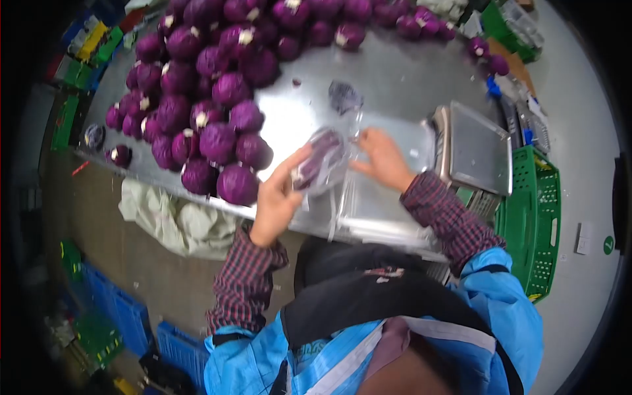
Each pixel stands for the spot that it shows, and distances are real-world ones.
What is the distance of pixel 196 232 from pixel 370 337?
971 millimetres

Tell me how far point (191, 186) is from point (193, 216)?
0.469 metres

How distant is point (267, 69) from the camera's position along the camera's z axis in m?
0.507

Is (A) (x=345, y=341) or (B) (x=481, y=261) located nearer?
(A) (x=345, y=341)

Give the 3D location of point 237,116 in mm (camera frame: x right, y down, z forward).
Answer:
(-222, -232, 475)

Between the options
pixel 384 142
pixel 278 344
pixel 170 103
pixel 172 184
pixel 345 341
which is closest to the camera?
pixel 345 341

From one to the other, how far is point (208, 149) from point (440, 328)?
56.6cm

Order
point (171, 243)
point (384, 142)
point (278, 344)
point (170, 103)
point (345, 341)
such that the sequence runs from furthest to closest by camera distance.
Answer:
point (171, 243) → point (170, 103) → point (384, 142) → point (278, 344) → point (345, 341)

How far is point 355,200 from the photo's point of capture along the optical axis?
22.01 inches

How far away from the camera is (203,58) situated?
370 millimetres

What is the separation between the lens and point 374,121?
563 millimetres

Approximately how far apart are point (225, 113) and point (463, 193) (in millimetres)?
773

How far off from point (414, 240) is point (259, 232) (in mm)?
453

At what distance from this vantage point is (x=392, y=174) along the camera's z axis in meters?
0.352

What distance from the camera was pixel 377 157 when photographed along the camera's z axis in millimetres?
351

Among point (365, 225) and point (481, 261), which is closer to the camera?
point (481, 261)

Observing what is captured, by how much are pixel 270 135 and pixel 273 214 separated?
383 millimetres

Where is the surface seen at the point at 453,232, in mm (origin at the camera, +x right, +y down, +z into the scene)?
(223, 50, 285)

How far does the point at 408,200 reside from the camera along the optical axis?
32.6 centimetres

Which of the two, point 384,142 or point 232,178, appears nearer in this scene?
point 384,142

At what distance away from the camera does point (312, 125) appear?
1.875 feet

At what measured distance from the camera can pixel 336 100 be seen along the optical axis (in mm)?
533

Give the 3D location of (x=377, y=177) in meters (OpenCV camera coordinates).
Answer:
(0.104, -0.047, 0.360)
